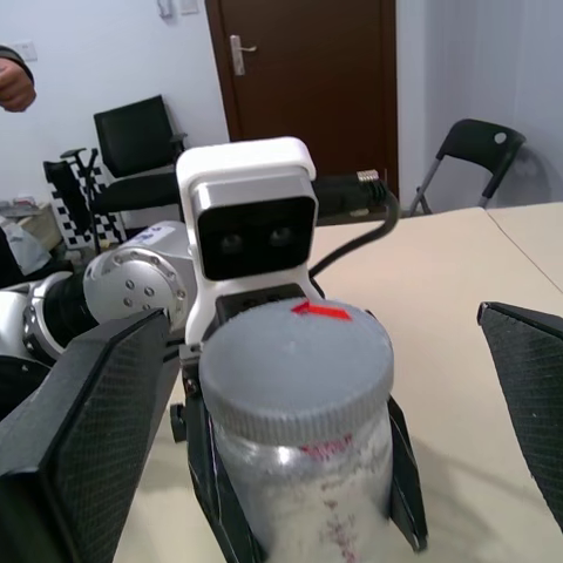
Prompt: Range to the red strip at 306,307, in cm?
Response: 12.6 cm.

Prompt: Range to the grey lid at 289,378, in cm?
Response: 9.9 cm.

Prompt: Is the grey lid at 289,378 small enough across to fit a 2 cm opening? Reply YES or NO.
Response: NO

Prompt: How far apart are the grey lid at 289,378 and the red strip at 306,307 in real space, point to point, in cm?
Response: Roughly 3.0 cm.

